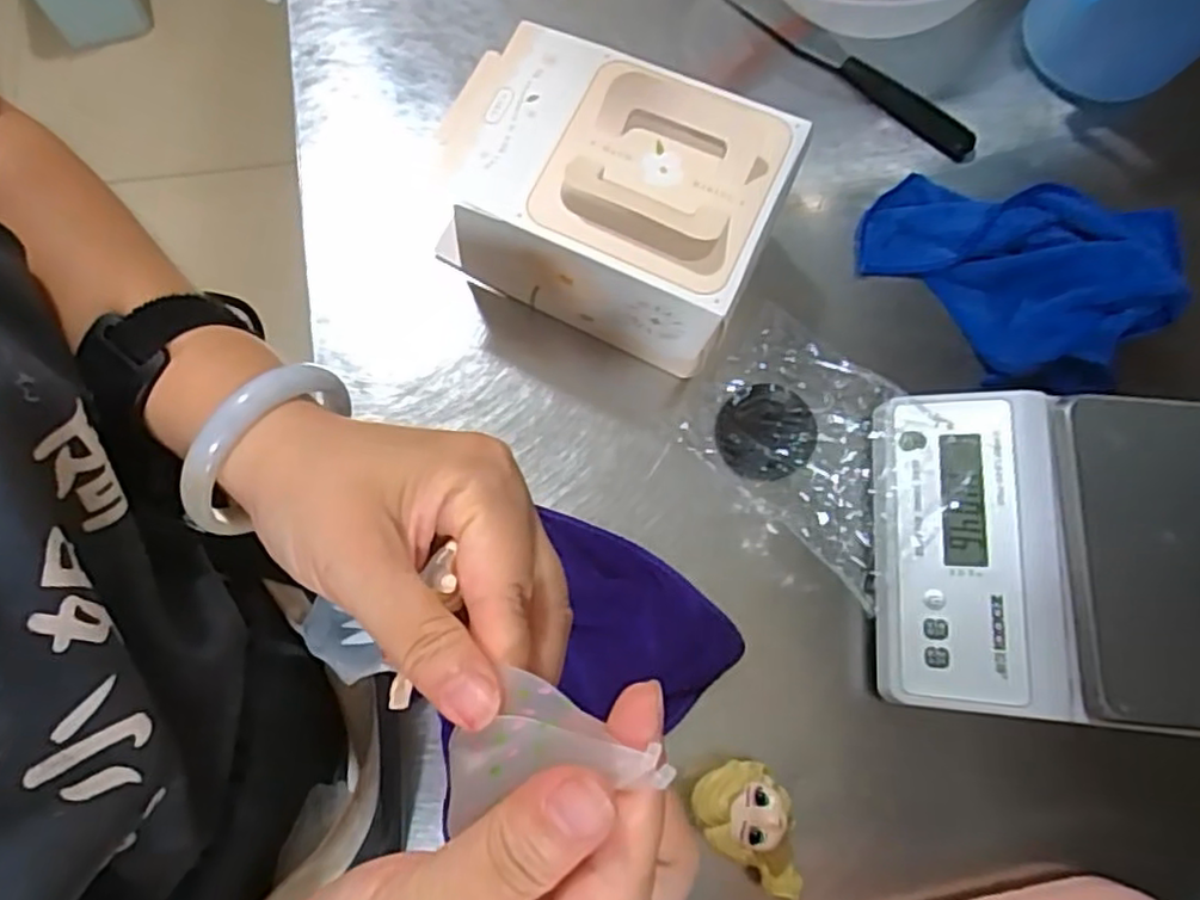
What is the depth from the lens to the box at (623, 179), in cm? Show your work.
Edge pixels: (448, 112), (759, 254)
True size parallel to the image plane ≈ 22.0 cm
Size in the image = sqrt((759 - 448)^2 + (254 - 112)^2) = 342 px
Focal length ≈ 780 px
Distance = focal length * true size / size in the image = 780 * 22.0 / 342 = 50.2 cm
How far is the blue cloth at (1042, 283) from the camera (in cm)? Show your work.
Edge pixels: (855, 267), (1189, 296)
True size parallel to the image plane ≈ 22.6 cm
Size in the image = sqrt((1189 - 855)^2 + (296 - 267)^2) = 335 px
Distance = focal length * true size / size in the image = 780 * 22.6 / 335 = 52.6 cm
